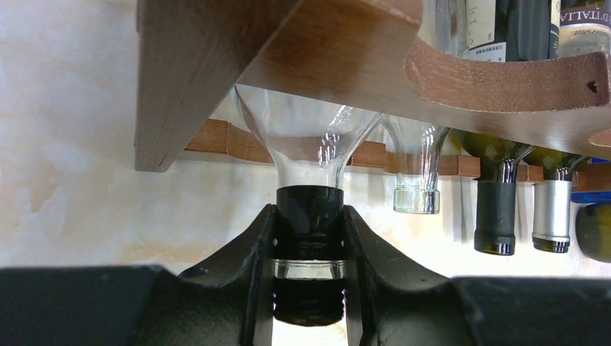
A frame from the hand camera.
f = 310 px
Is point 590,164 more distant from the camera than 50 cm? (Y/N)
N
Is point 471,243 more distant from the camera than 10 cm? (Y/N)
Y
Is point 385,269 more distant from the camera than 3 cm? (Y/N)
Y
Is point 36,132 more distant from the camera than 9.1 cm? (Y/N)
Y
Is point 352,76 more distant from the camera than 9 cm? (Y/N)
N
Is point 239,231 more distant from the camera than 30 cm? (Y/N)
N
